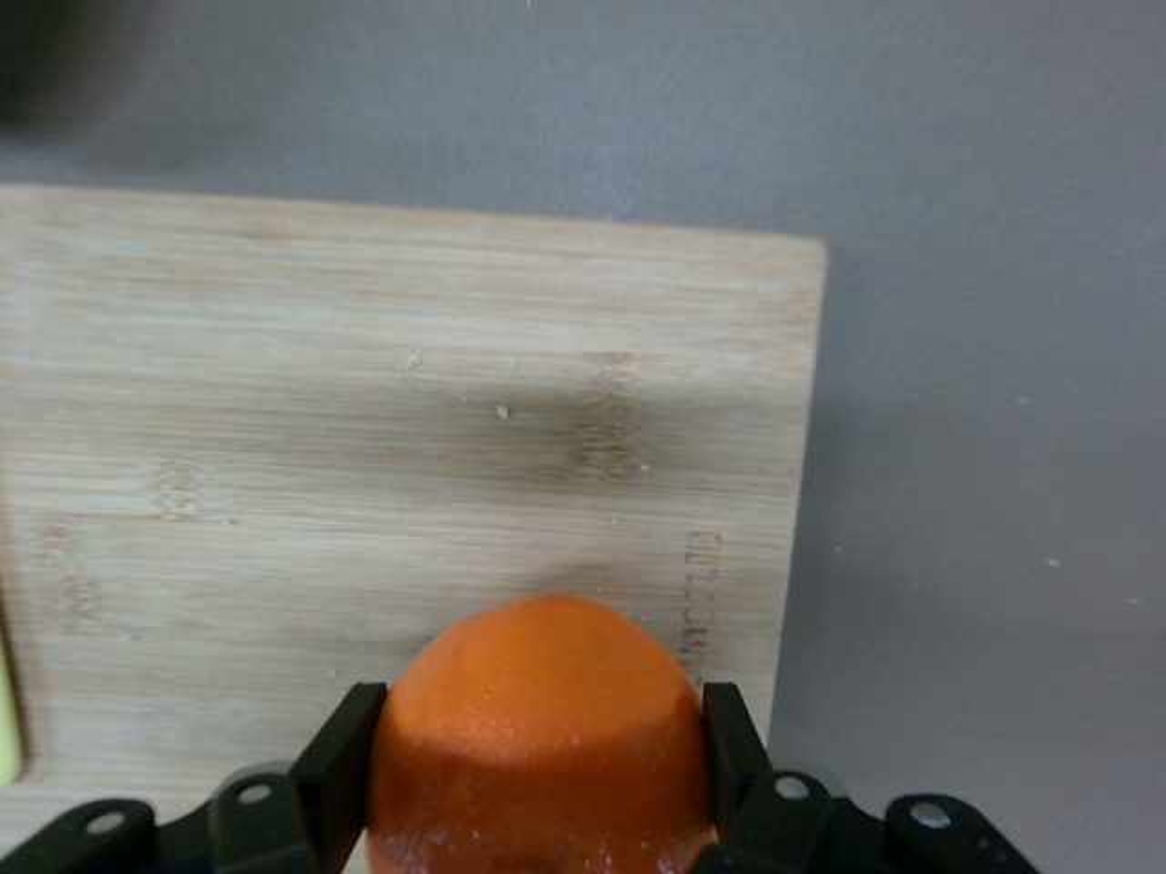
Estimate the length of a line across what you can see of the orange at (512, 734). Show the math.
Actual span: about 6.4 cm
Endpoints: (378, 734), (700, 734)
Span in pixels = 700 - 378 = 322 px
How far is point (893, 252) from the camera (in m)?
0.199
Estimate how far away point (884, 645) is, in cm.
22.4
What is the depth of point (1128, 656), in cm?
22.6
